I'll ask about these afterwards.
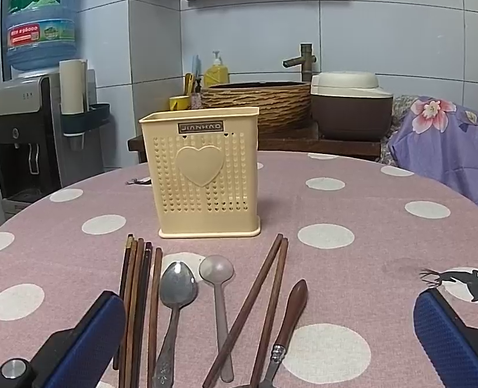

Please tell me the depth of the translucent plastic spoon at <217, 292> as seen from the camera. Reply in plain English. Relative to the camera, the translucent plastic spoon at <217, 292> sits at a depth of 0.343 m.
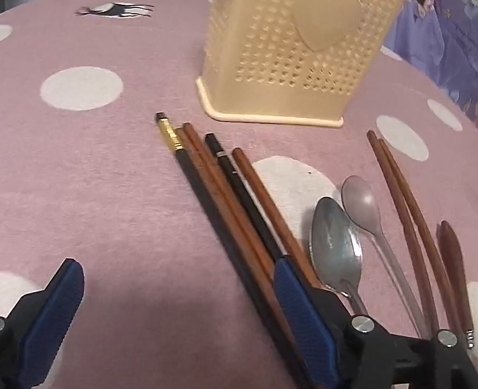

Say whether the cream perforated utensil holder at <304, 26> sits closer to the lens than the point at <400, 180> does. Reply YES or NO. YES
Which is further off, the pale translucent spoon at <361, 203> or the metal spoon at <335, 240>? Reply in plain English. Between the pale translucent spoon at <361, 203> and the metal spoon at <335, 240>, the object deeper in the scene is the pale translucent spoon.
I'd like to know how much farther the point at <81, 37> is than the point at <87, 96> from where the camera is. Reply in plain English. Relative to the point at <87, 96>, the point at <81, 37> is further back by 0.062 m.
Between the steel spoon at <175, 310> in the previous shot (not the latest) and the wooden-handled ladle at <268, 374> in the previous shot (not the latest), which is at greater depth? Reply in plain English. Of the steel spoon at <175, 310> in the previous shot (not the latest) and the wooden-handled ladle at <268, 374> in the previous shot (not the latest), the more remote from the camera is the steel spoon.
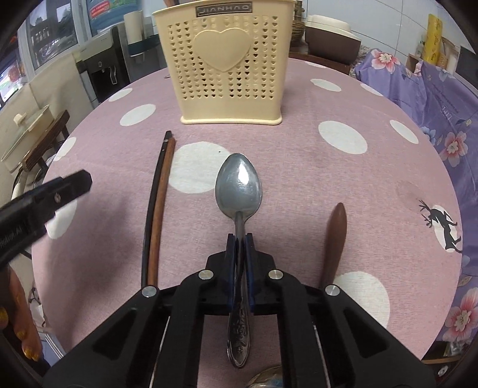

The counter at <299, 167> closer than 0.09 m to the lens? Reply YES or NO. NO
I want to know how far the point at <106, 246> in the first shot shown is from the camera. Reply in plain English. From the lens, the point at <106, 246> in the first shot shown is about 0.448 m away.
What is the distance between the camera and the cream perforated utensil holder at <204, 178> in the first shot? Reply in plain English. The distance between the camera and the cream perforated utensil holder at <204, 178> in the first shot comes out to 0.429 m.
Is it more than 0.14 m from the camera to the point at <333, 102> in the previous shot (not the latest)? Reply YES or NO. YES
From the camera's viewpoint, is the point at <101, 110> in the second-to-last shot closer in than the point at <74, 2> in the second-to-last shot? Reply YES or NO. YES
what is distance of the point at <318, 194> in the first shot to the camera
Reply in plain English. From where the picture was taken, the point at <318, 194> in the first shot is about 0.580 m away.
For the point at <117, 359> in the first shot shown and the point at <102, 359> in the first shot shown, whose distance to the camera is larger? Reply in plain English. Of the pair the point at <117, 359> in the first shot shown and the point at <102, 359> in the first shot shown, the one farther out is the point at <117, 359> in the first shot shown.
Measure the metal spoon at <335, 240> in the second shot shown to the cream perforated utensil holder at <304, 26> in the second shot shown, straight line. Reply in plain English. Straight-line distance, the metal spoon at <335, 240> in the second shot shown to the cream perforated utensil holder at <304, 26> in the second shot shown: 0.138 m.
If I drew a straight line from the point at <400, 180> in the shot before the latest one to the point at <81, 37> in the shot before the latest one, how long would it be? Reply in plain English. The distance from the point at <400, 180> in the shot before the latest one to the point at <81, 37> in the shot before the latest one is 0.347 m.
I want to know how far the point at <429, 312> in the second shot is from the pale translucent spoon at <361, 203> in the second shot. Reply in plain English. The direct distance between the point at <429, 312> in the second shot and the pale translucent spoon at <361, 203> in the second shot works out to 0.092 m.
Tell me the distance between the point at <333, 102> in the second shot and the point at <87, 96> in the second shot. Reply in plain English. A string stretched from the point at <333, 102> in the second shot to the point at <87, 96> in the second shot would measure 0.205 m.
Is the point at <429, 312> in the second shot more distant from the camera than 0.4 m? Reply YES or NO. NO
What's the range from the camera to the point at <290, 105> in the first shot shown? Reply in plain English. The point at <290, 105> in the first shot shown is at a depth of 1.054 m.
